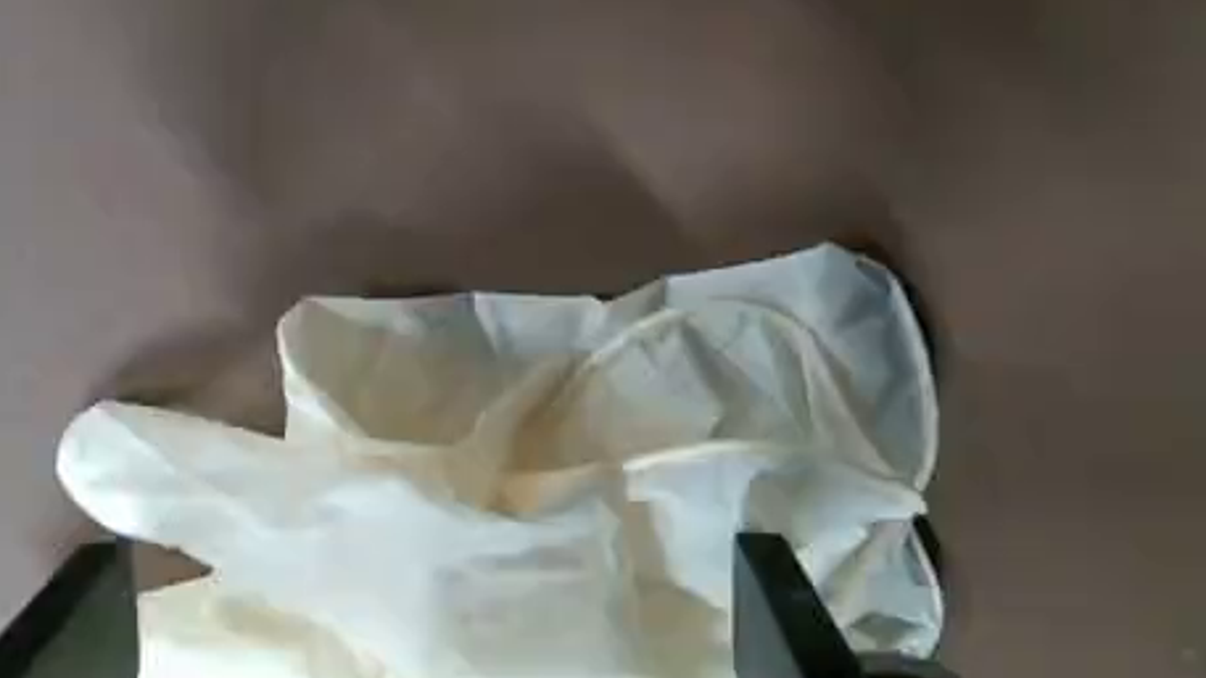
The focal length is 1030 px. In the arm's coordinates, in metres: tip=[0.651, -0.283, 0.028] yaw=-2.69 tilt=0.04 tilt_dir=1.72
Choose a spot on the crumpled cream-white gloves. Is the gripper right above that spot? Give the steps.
Crumpled cream-white gloves: at (523, 555)
Going straight down, the gripper lands at: (443, 546)
Offset right in the picture ~ 0.012 m
Offset up in the picture ~ 0.000 m
Picture right, in the arm's axes = (cos(yaw), sin(yaw)) = (cos(-2.69), sin(-2.69)) = (-0.900, -0.436)
Picture up, in the arm's axes = (-sin(yaw), cos(yaw)) = (0.436, -0.900)
Move = offset right * picture right + offset up * picture up = 0.012 * (-0.900, -0.436) + 0.000 * (0.436, -0.900) = (-0.011, -0.005) m
Goal = tip + move = (0.651, -0.283) + (-0.011, -0.005) = (0.640, -0.288) m
Length of the move = sqrt((-0.011)**2 + (-0.005)**2) = 0.012 m
Lined up (within 0.02 m)? 0.012 < 0.02, so yes
